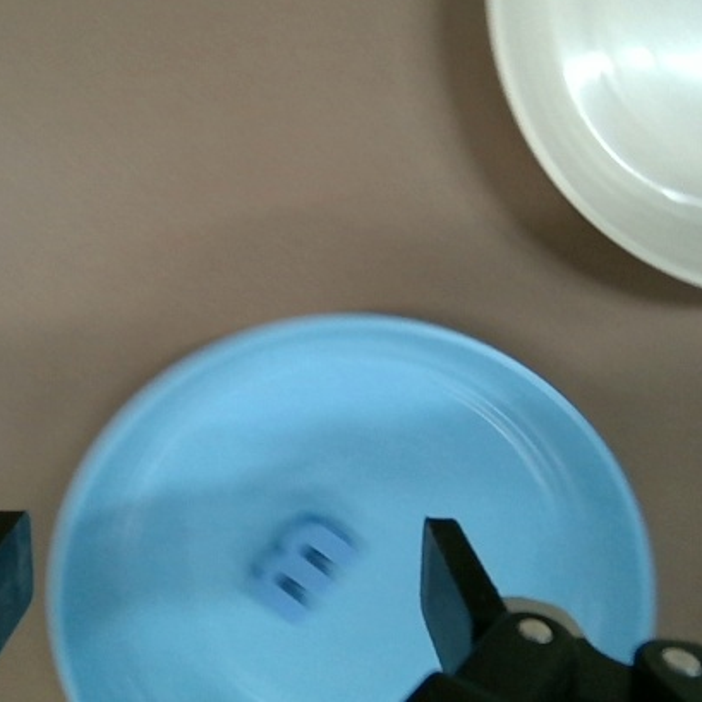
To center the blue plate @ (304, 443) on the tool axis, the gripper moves 2 centimetres to the right and 1 centimetre up.
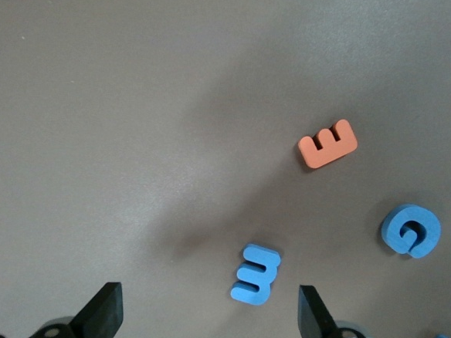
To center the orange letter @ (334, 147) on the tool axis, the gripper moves 7 centimetres to the right and 8 centimetres up.
